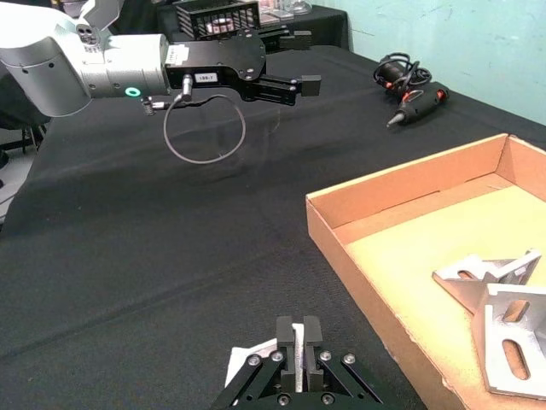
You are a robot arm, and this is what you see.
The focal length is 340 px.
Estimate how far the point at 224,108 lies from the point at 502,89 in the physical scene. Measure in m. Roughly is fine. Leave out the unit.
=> 0.61
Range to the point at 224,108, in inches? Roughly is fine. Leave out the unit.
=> 21
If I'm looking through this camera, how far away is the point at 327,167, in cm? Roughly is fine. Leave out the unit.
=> 37
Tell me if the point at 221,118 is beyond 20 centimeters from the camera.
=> yes
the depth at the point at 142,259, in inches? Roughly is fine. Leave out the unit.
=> 11
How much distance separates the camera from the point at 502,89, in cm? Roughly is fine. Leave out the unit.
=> 72
